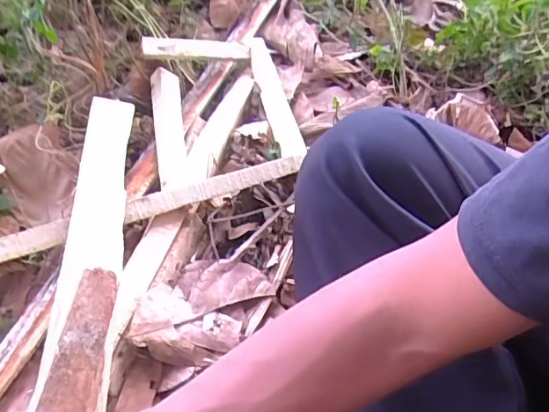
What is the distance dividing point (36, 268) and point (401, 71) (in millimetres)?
534

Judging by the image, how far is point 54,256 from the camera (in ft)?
1.820

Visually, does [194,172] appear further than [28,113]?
No

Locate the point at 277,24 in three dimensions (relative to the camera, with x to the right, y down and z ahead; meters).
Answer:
(0.005, -0.274, 0.754)

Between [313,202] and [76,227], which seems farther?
[76,227]

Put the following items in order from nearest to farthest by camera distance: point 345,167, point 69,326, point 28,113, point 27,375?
point 345,167, point 69,326, point 27,375, point 28,113

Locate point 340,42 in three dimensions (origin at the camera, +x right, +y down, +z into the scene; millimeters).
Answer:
(98, -242, 741)

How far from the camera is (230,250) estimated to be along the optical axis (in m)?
0.567

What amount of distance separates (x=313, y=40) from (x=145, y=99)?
25.4 cm

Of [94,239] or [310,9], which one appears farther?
[310,9]

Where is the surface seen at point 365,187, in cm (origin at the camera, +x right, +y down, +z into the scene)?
(6.4, -1.3, 35.4)

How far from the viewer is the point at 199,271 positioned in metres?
0.543

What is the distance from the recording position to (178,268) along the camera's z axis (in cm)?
56.3

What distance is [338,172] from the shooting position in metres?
0.363

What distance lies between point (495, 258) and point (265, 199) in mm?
402

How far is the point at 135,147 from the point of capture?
2.116 feet

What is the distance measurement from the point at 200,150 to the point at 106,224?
6.22 inches

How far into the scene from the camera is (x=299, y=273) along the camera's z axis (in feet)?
1.352

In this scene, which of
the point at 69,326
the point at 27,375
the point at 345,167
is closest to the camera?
the point at 345,167

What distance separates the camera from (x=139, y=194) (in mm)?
583

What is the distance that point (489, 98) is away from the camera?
0.706 meters

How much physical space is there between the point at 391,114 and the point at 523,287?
0.198m

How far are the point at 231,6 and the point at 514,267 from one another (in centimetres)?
68.4
